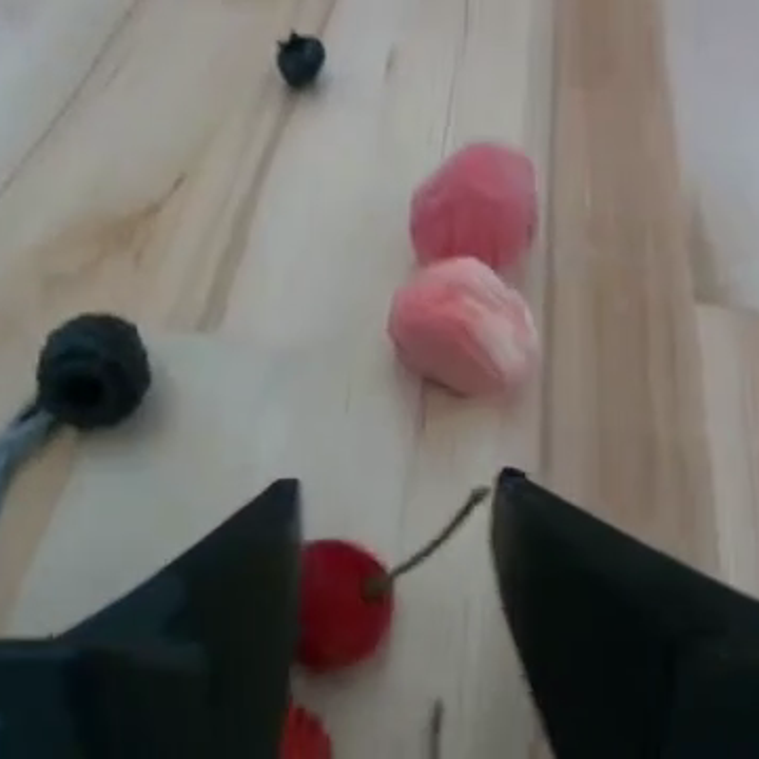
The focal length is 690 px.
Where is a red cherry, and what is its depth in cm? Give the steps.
Position in the image: (344, 612)
Edges: (342, 666), (350, 542)
Apparent size = √((350 - 342)² + (666 - 542)²) = 124 px
Physical size ≈ 2.1 cm
Distance from the camera = focal length × physical size / apparent size = 690 × 2.1 / 124 = 11.7 cm
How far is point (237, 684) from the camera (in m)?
0.065
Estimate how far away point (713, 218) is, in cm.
17.8
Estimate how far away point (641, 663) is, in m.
0.063
